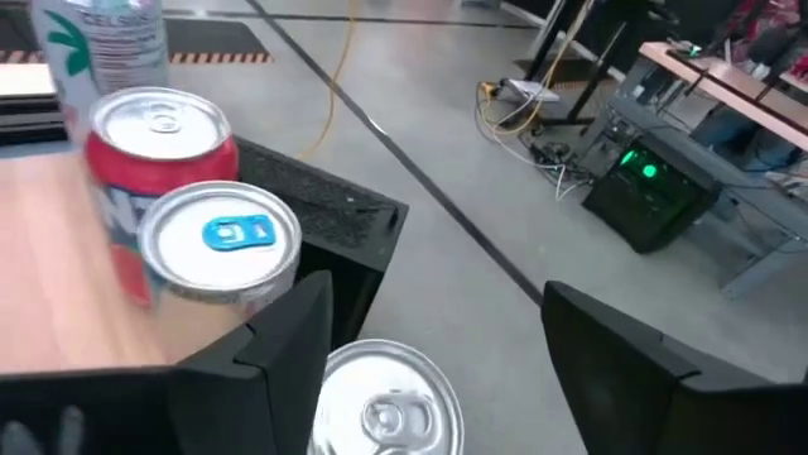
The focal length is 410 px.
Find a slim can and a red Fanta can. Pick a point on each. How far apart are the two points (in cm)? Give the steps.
Slim can: at (99, 36), depth ≈ 19.3 cm
Red Fanta can: at (160, 144), depth ≈ 17.4 cm
Offset in the image plane ≈ 6.9 cm
Depth offset = 19.3 - 17.4 = 1.9 cm
Distance = sqrt(offset in the image plane^2 + depth offset^2) = sqrt(6.9^2 + 1.9^2) = 7.2 cm
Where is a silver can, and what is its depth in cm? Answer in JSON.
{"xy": [220, 238], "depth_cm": 13.9}
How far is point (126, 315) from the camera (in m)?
0.239
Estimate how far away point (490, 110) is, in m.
2.902
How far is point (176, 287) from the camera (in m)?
0.126
